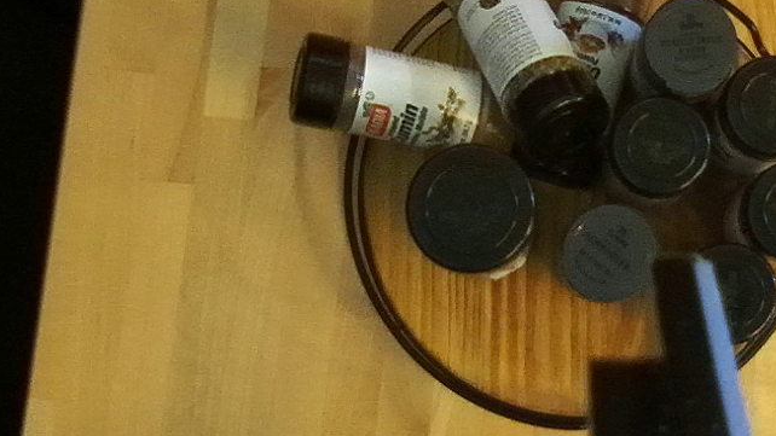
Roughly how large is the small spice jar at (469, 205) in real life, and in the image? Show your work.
Real size ≈ 5.4 cm
Opposite edges: (459, 272), (480, 145)
Apparent size = √((480 − 459)² + (272 − 145)²) = 129 px
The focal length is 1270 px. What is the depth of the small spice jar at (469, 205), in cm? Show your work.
Distance = focal length × real size / apparent size = 1270 × 5.4 / 129 = 53.2 cm
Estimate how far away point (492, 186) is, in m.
0.531
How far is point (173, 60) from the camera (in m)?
0.690
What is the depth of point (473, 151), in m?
0.533
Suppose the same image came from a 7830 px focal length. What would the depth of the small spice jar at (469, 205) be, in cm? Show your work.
Distance = focal length × real size / apparent size = 7830 × 5.4 / 129 = 327.8 cm
